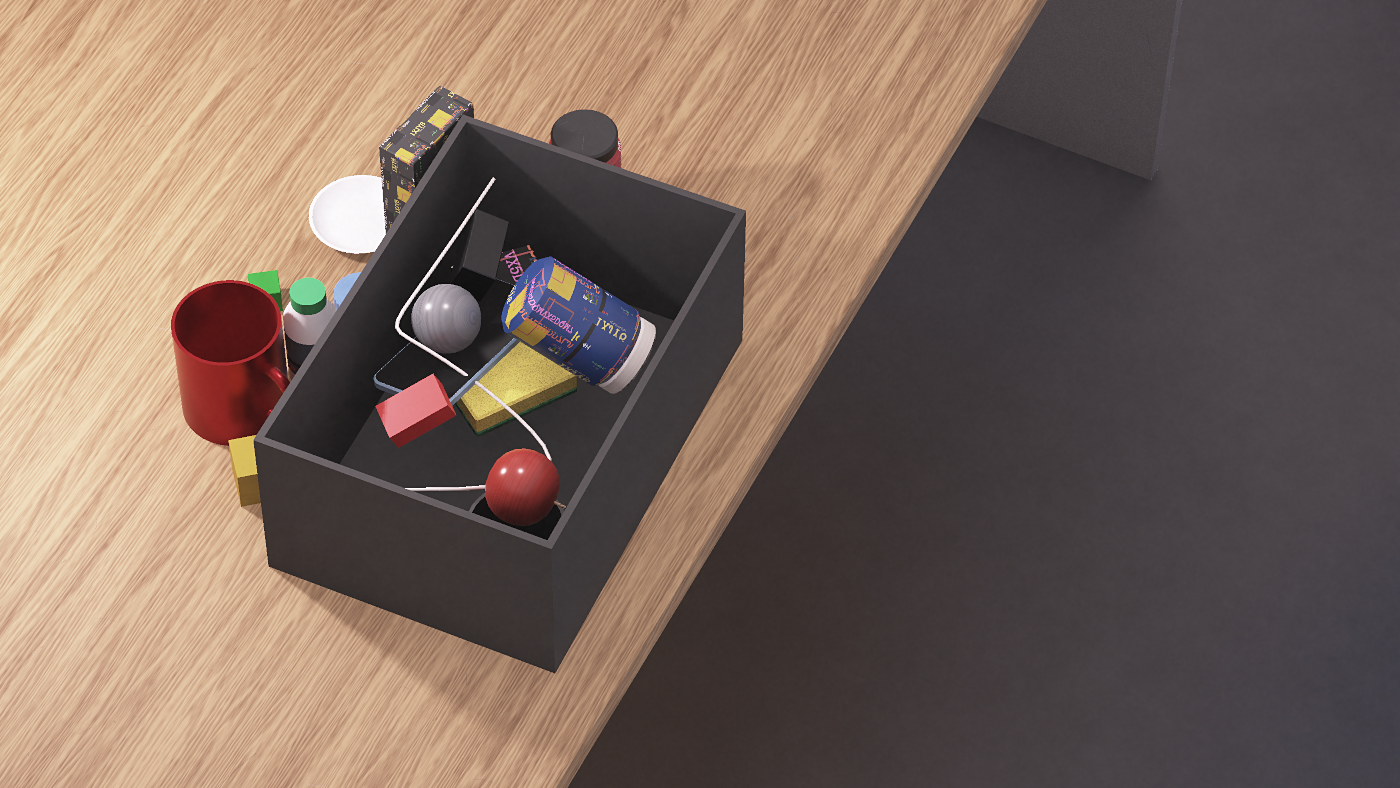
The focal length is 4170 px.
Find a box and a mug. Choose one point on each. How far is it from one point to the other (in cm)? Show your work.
Box: at (479, 253), depth ≈ 345.6 cm
Mug: at (228, 359), depth ≈ 355.4 cm
Offset across the image ≈ 23.6 cm
Depth offset = 355.4 - 345.6 = 9.8 cm
Straight-line distance = √(offset across the image² + depth offset²) = √(23.6² + 9.8²) = 25.6 cm
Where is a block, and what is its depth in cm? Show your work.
Location: (415, 410)
Opposite edges: (385, 428), (445, 394)
Span in pixels = √((445 - 385)² + (428 - 394)²) = 69 px
Actual span ≈ 5.6 cm
Distance from the camera = focal length × actual span / span in pixels = 4170 × 5.6 / 69 = 338.4 cm
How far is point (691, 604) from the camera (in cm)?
423.4
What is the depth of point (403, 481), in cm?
348.1
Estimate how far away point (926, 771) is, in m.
4.112
